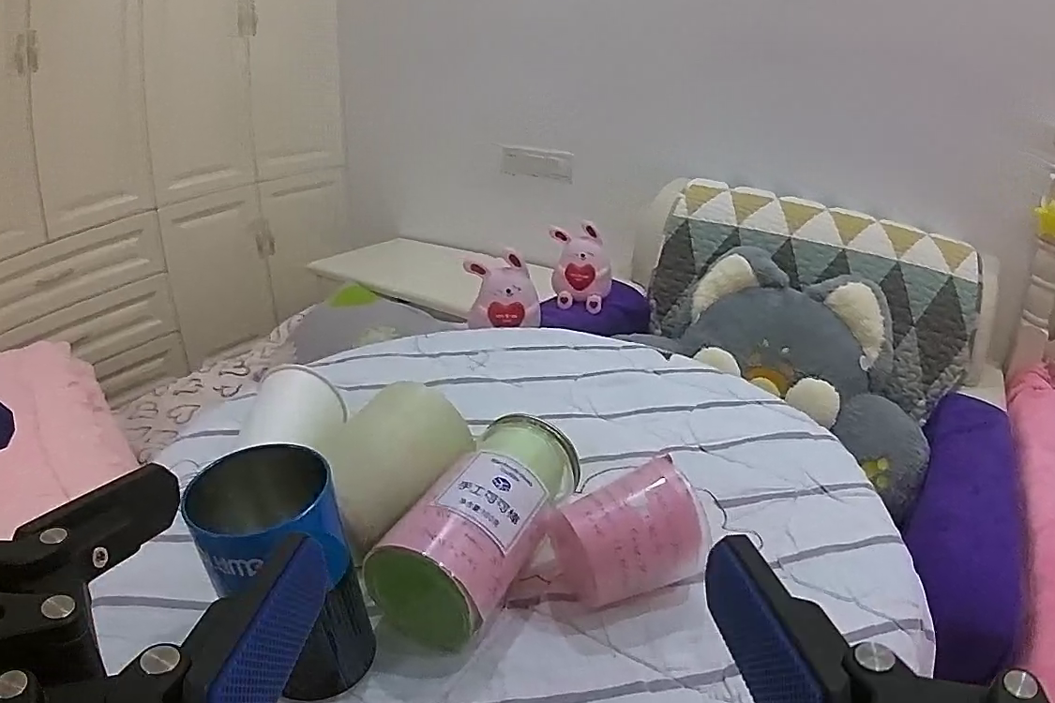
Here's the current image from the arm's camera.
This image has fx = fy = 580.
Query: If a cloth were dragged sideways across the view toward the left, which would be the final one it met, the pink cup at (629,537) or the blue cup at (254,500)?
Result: the blue cup
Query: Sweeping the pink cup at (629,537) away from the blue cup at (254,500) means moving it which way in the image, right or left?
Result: right
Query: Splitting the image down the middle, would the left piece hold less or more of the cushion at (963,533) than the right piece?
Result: less
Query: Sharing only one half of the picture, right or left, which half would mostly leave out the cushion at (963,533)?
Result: left
